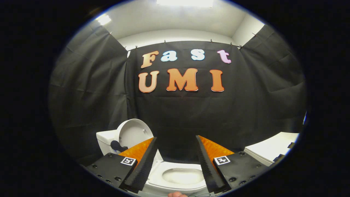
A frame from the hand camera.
the toilet lid at pixel (132, 133) to point (163, 96) straight line:
0.82 meters
lens-to-point (161, 66) distance:
1.30 meters
distance from camera to point (158, 58):
1.35 meters
camera depth of the toilet lid at pixel (132, 133):
0.48 meters
line length point (123, 54) to point (158, 58):
0.86 meters
